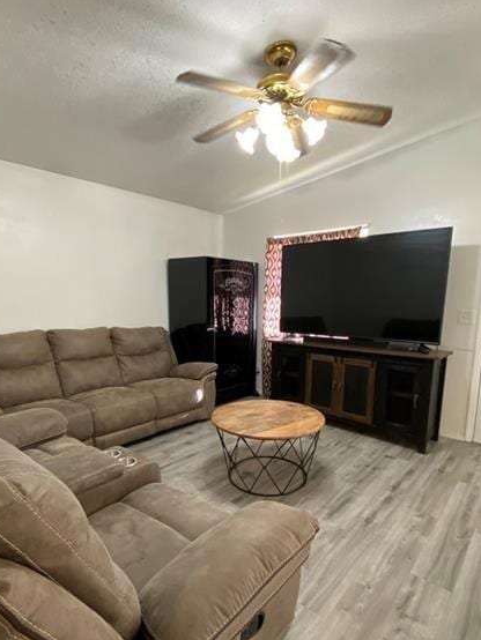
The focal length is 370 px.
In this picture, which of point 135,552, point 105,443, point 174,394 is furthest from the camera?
point 174,394

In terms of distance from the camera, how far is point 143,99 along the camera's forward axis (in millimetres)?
2650

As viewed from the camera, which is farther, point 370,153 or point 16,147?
point 370,153

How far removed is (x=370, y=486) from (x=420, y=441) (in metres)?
0.83

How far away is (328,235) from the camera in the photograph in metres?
4.19

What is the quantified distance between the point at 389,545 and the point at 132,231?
373 centimetres

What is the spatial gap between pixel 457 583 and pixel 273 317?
11.0ft

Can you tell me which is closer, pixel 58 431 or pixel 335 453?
pixel 58 431

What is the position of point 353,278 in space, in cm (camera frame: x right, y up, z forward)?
(109, 37, 365)

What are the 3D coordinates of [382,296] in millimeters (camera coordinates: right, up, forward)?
(1300, 192, 3452)

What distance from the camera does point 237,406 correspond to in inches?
107

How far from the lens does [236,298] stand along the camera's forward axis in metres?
4.41

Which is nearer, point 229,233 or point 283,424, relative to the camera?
point 283,424

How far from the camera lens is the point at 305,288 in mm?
4033

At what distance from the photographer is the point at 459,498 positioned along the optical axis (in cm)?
232

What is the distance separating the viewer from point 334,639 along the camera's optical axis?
1317 millimetres

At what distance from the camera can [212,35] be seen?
2.16m

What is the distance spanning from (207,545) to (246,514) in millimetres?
190

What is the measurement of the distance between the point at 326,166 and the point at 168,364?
2.61 meters

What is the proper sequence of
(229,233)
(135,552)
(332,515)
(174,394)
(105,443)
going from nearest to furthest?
(135,552), (332,515), (105,443), (174,394), (229,233)

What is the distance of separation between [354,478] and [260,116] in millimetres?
2358

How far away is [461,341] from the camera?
3.34 metres

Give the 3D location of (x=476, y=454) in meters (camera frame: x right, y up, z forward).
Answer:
(1.99, -1.15, 3.00)
